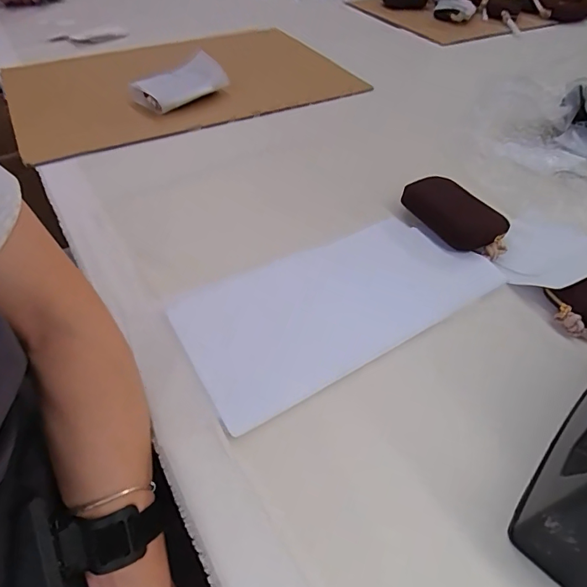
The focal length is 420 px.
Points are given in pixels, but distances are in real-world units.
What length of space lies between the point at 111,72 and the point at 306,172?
1.447ft

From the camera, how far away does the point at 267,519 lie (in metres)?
0.283

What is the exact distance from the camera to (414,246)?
47.0 cm

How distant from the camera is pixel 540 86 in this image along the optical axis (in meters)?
0.695

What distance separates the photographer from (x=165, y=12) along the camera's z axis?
4.137 feet

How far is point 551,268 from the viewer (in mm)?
427

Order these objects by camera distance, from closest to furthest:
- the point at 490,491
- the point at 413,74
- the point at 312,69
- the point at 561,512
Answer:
1. the point at 561,512
2. the point at 490,491
3. the point at 312,69
4. the point at 413,74

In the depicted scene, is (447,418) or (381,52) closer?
(447,418)

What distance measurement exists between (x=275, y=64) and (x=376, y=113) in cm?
38.2

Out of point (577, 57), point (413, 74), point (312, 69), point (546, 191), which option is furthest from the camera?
point (413, 74)

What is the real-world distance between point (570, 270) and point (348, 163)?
1.231 feet

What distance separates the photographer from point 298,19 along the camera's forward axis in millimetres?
1055

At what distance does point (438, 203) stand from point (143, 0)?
126.3 cm

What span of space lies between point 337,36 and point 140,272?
2.777 ft

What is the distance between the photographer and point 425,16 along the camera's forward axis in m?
0.995

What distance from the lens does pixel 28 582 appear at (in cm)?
27.1

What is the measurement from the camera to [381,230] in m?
0.488

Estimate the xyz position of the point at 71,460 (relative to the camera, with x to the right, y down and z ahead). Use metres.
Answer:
(-0.150, 0.112, 0.284)

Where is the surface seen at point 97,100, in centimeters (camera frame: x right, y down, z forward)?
(-36.5, -36.0, 78.8)

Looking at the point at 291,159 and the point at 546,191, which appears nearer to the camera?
the point at 546,191

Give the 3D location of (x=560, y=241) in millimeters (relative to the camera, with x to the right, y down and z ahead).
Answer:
(294, -58, 466)

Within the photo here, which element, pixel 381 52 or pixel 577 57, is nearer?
pixel 577 57

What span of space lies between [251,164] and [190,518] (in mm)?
535
